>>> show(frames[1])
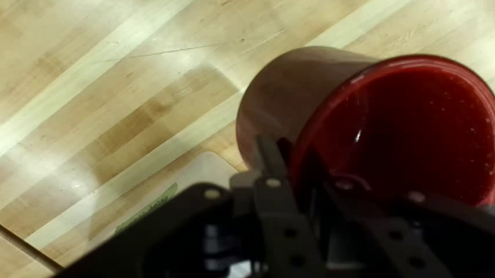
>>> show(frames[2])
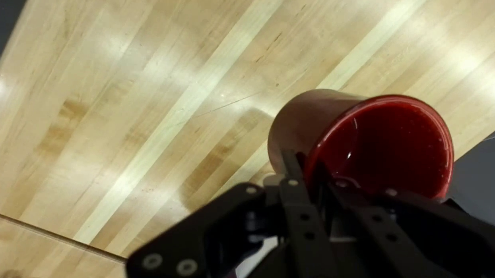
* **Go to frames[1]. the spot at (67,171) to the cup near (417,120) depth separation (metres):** 0.28
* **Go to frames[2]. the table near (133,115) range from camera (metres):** 0.36
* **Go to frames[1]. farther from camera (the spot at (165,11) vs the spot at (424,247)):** spot at (165,11)
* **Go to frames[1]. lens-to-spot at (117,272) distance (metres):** 0.09
